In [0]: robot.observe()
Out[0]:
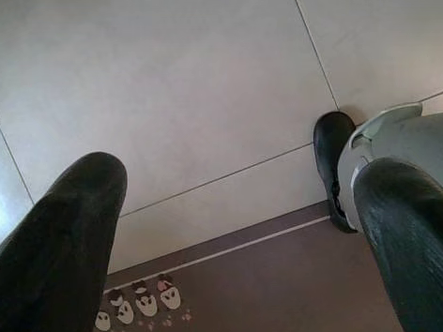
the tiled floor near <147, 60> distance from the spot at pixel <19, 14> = 214 mm
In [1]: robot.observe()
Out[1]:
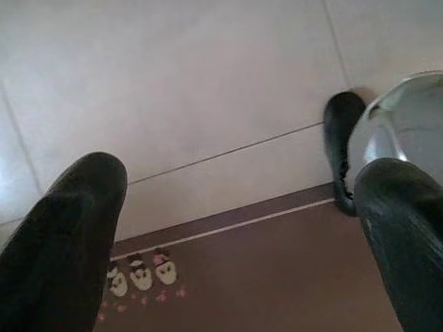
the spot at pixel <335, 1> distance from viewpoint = 548 mm
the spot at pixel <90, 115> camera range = 621 mm
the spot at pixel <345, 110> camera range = 564 mm
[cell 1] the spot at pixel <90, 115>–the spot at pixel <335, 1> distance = 415 mm
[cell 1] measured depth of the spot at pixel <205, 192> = 627 mm
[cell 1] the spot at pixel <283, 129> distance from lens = 592 mm
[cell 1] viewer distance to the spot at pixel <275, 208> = 620 mm
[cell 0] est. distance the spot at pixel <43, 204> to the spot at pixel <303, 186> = 569 mm
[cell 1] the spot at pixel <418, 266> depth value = 73 mm
